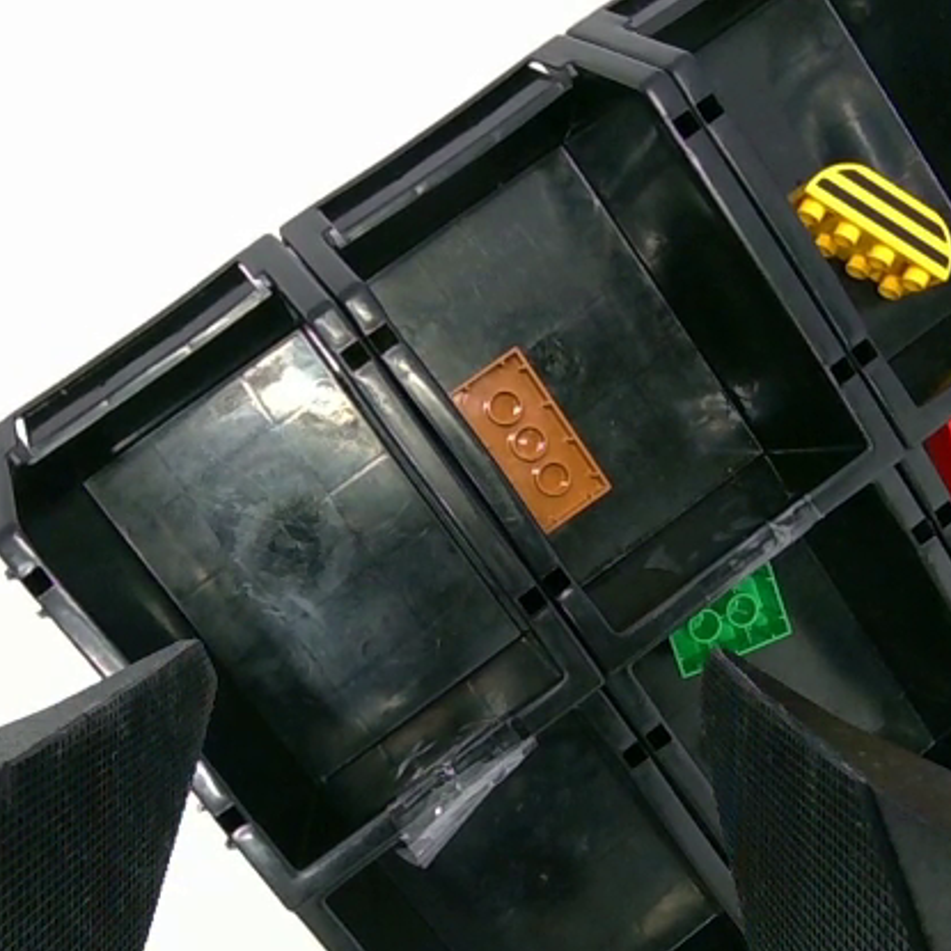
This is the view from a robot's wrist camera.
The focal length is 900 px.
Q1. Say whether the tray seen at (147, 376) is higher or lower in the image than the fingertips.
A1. Higher.

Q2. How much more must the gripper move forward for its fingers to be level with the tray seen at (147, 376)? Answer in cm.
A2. 14.3 centimeters.

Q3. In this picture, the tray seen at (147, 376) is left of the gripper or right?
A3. Left.

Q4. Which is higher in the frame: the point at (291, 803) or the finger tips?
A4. The finger tips.

